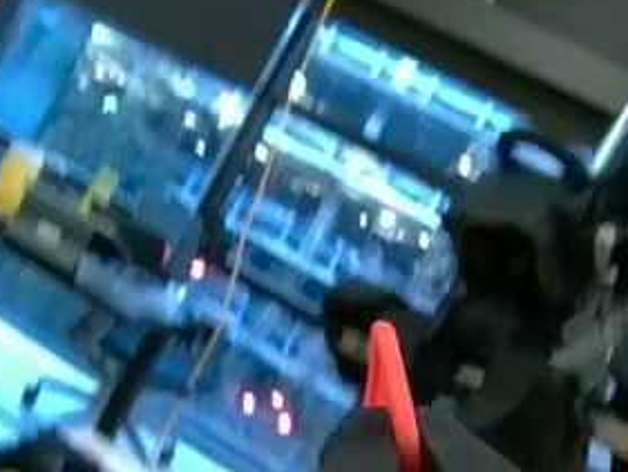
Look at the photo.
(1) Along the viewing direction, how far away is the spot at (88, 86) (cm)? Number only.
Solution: 369
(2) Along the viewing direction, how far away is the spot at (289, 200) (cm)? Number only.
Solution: 350
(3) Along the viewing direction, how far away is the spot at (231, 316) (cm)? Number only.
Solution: 346
